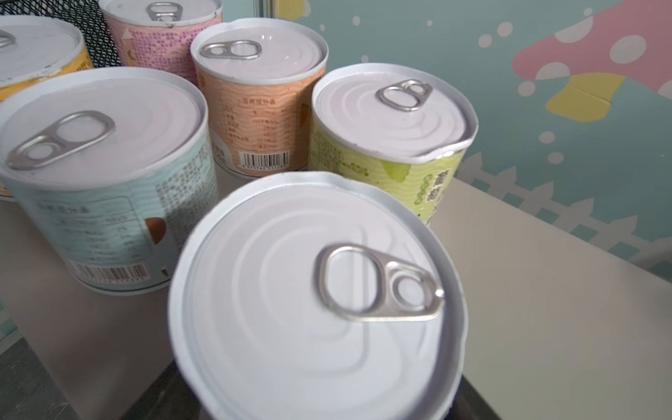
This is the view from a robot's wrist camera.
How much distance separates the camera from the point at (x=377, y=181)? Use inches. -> 5.0in
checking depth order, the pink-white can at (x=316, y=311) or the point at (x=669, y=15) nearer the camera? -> the pink-white can at (x=316, y=311)
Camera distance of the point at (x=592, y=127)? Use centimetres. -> 48.0cm
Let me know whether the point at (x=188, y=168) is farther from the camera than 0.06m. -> yes
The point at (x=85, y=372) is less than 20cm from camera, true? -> yes
